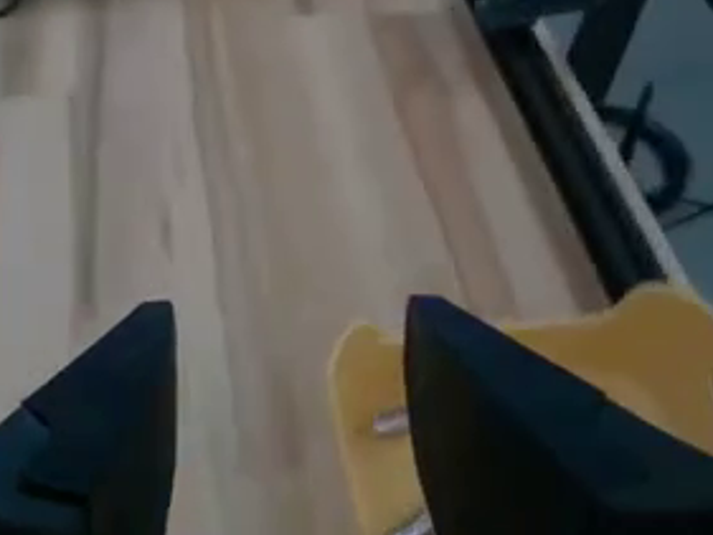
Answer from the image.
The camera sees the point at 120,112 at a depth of 44 centimetres.
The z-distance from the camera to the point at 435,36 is 50 centimetres.
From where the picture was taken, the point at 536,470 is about 7 centimetres away.
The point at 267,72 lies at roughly 47 centimetres from the camera.
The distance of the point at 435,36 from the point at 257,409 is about 26 centimetres.
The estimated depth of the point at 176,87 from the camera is 45 centimetres.
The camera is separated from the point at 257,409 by 36 centimetres.
